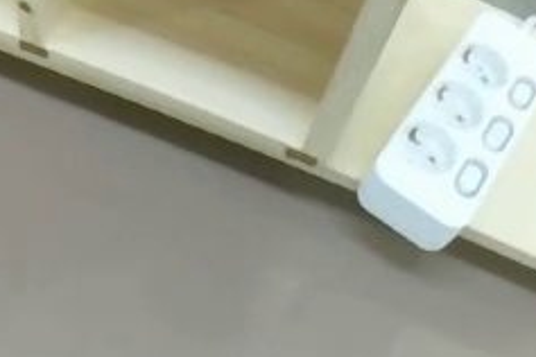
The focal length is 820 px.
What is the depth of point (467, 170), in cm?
50.4
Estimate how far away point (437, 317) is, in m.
0.567
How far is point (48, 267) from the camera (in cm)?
52.8
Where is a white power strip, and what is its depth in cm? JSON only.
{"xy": [428, 181], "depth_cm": 49.2}
